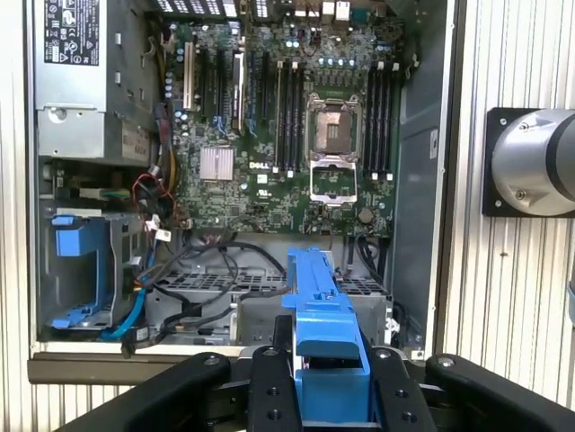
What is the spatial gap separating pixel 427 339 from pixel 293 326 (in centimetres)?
28.7

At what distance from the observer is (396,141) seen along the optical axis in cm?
50.0

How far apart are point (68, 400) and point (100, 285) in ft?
0.932

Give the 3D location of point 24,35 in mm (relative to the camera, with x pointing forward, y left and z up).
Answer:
(332, 248, 175)

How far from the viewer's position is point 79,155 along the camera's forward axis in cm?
34.5

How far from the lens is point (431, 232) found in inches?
14.56

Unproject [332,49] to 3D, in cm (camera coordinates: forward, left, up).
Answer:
(48.6, -6.3, 23.5)

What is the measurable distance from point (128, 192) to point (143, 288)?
12.0cm

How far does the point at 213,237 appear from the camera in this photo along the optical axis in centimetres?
50.6

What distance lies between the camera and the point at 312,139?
494 mm

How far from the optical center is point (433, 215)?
0.368 metres

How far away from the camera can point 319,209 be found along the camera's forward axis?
0.492 meters

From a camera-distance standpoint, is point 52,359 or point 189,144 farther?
point 189,144

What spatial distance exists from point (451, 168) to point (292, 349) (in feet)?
0.995

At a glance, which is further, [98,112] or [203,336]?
[203,336]

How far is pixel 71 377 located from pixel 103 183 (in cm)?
22.8

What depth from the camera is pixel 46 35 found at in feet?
1.099

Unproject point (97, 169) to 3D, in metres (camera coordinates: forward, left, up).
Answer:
(0.434, 0.233, 0.063)

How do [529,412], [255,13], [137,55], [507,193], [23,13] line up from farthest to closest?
1. [507,193]
2. [255,13]
3. [137,55]
4. [23,13]
5. [529,412]

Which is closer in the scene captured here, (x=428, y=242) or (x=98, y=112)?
(x=98, y=112)

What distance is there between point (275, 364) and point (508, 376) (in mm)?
611

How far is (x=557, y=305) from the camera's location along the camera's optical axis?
1.823ft

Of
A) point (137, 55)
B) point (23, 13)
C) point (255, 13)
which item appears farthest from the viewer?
point (255, 13)
